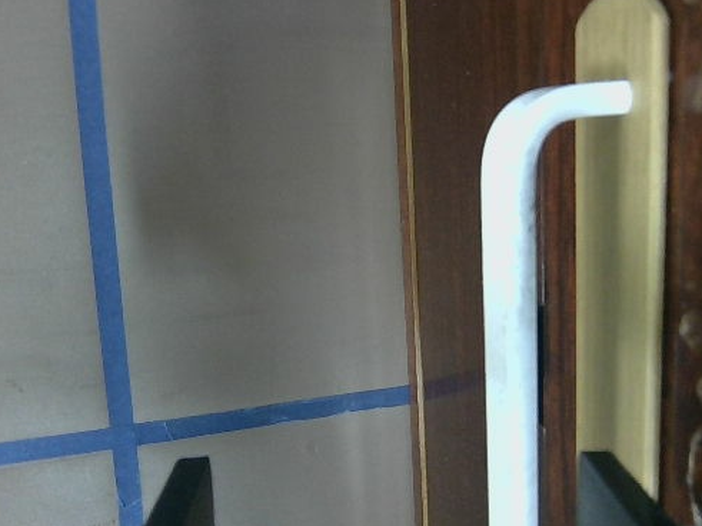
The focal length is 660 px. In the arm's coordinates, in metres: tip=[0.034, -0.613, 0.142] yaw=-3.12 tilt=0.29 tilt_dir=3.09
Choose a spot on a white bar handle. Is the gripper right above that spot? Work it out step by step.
White bar handle: pixel (513, 322)
Going straight down, the gripper lands at: (277, 325)
Error right in the picture ≈ 0.026 m
Error up in the picture ≈ 0.038 m
Picture right, in the arm's axes = (cos(yaw), sin(yaw)) = (cos(-3.12), sin(-3.12)) = (-1.000, -0.022)
Picture up, in the arm's axes = (-sin(yaw), cos(yaw)) = (0.022, -1.000)
Move = error right * picture right + error up * picture up = 0.026 * (-1.000, -0.022) + 0.038 * (0.022, -1.000) = (-0.025, -0.039) m
New position = tip + move = (0.034, -0.613) + (-0.025, -0.039) = (0.009, -0.652) m
Distance to move = sqrt((-0.025)^2 + (-0.039)^2) = 0.046 m
Lined up (within 0.02 m)? 0.046 >= 0.02, so no
